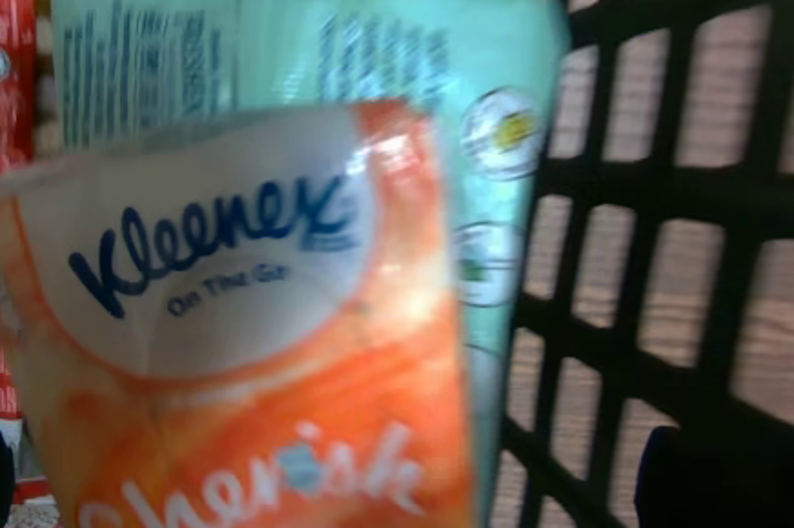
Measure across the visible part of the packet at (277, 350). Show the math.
Physical size ≈ 5.5 cm
Edges: (16, 374), (460, 334)
Size in the image = sqrt((460 - 16)^2 + (374 - 334)^2) = 446 px
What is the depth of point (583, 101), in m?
0.139
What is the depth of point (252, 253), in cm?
6.4
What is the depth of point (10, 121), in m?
0.155
